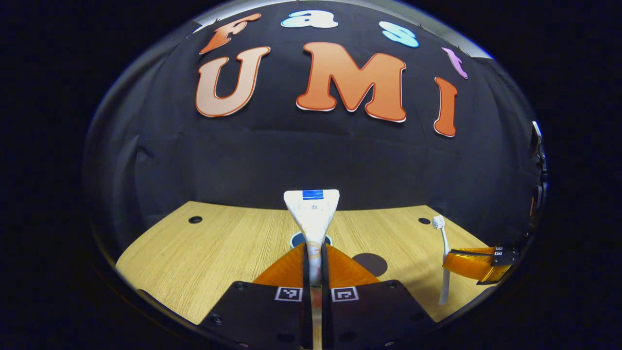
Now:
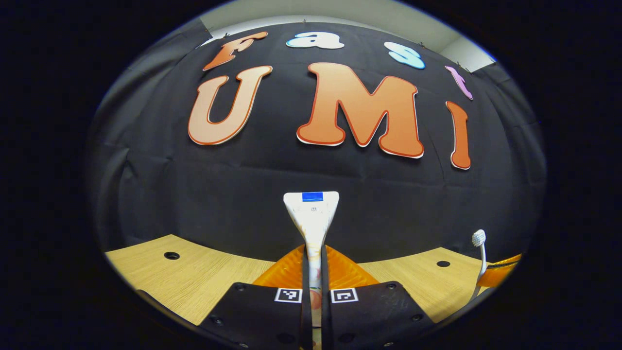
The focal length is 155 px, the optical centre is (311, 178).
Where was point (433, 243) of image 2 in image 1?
[417, 197]
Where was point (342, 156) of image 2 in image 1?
[334, 119]
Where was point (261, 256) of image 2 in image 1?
[271, 206]
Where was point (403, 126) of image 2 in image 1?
[388, 95]
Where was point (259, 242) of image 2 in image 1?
[270, 193]
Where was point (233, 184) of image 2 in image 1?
[246, 147]
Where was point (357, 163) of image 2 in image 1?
[347, 124]
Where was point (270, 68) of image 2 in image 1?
[268, 48]
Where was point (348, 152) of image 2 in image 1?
[339, 115]
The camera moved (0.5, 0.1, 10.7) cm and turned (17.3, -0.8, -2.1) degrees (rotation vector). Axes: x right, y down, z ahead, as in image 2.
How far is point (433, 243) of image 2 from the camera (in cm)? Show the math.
In image 1: (417, 197)
Lens distortion: too large to triangulate
Depth by eye: about 42.7 cm
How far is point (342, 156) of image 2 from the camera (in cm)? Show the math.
In image 1: (334, 119)
Lens distortion: too large to triangulate
Depth by eye: about 39.7 cm
